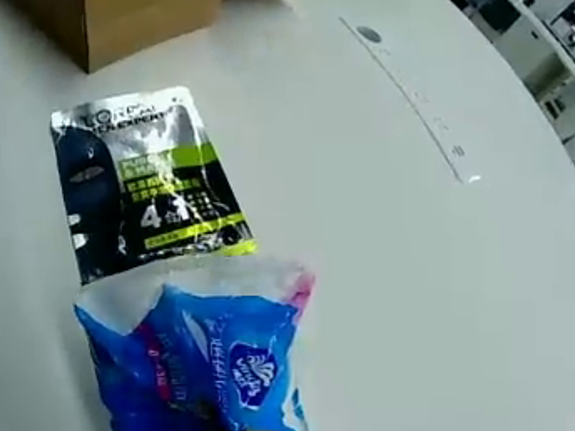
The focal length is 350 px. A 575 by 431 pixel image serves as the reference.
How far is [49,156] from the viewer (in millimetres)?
223

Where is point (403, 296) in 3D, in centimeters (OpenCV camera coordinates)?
(9.9, 6.5, 28.1)

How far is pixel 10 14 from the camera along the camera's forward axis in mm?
276

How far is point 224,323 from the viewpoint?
102 millimetres

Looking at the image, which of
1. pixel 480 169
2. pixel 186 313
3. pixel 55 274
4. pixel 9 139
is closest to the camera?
pixel 186 313

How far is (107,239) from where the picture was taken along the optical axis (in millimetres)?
210

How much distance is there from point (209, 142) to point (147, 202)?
0.074 meters

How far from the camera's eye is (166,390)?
0.324 ft

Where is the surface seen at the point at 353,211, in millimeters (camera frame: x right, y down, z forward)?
(56, -5, 298)

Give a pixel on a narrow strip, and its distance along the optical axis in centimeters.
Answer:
(413, 97), 42.5 centimeters

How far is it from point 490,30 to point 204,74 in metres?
4.653

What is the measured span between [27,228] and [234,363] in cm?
19.3

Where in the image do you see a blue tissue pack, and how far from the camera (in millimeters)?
(204, 365), 95 millimeters

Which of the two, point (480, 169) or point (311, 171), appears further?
point (480, 169)

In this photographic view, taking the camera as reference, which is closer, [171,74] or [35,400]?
[35,400]

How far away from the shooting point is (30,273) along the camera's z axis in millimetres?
183

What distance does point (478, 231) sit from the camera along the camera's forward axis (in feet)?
1.184

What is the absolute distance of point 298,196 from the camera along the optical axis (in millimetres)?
283

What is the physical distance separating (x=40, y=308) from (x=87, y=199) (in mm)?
82
